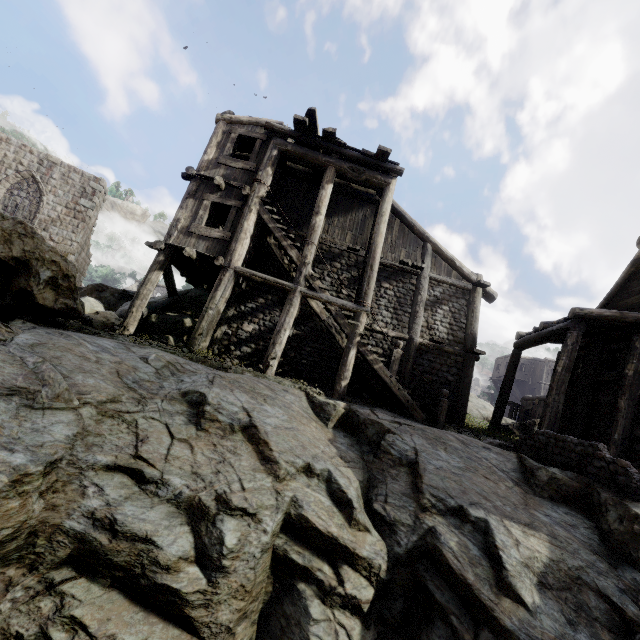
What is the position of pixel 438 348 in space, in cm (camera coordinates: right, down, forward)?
(481, 116, 1300)

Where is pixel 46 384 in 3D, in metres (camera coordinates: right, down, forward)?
(-3.98, 0.94, 4.66)

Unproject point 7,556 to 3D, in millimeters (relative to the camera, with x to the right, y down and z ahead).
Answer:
(-3603, 2727, 3689)

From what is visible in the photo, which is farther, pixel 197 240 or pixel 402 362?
pixel 402 362

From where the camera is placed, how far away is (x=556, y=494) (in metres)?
6.76

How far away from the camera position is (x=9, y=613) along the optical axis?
359 cm

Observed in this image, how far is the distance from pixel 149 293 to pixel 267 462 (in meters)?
7.36

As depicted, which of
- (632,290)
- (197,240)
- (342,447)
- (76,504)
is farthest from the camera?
(632,290)

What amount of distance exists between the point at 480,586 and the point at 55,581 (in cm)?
597

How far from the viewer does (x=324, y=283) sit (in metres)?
13.1

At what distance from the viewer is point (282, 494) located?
5.44 m

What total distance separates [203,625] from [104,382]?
12.7 ft

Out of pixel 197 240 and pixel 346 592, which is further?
pixel 197 240

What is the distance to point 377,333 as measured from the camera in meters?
12.9

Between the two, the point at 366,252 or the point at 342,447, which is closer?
the point at 342,447

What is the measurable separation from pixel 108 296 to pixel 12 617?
17.0m

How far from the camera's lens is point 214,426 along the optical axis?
5879 millimetres

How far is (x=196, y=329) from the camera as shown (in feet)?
32.8

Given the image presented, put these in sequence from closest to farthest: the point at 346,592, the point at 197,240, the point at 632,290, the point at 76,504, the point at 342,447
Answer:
the point at 76,504 → the point at 346,592 → the point at 342,447 → the point at 197,240 → the point at 632,290

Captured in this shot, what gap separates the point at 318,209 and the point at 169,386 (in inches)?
306

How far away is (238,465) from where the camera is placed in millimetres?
5414

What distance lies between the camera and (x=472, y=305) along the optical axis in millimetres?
13461

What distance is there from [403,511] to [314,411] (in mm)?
3086
